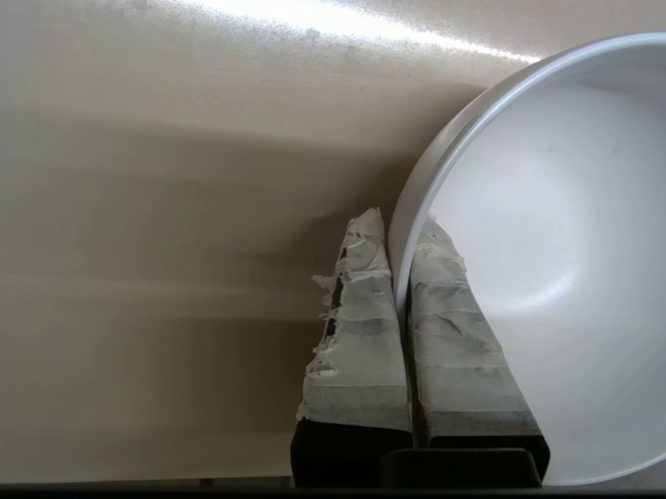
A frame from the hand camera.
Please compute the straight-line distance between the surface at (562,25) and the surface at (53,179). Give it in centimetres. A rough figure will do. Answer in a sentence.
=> In the real scene, the surface at (562,25) and the surface at (53,179) are separated by 17 cm, point to point.
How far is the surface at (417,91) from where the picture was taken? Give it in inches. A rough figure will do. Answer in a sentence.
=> The depth of the surface at (417,91) is 6 in.
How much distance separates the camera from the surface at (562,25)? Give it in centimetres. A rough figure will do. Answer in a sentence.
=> The camera is separated from the surface at (562,25) by 15 cm.
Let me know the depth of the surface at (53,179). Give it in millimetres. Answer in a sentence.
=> From where the picture was taken, the surface at (53,179) is about 139 mm away.
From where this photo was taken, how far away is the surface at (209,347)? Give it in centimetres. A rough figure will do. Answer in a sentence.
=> In camera coordinates, the surface at (209,347) has a depth of 17 cm.
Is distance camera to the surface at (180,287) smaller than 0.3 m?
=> yes
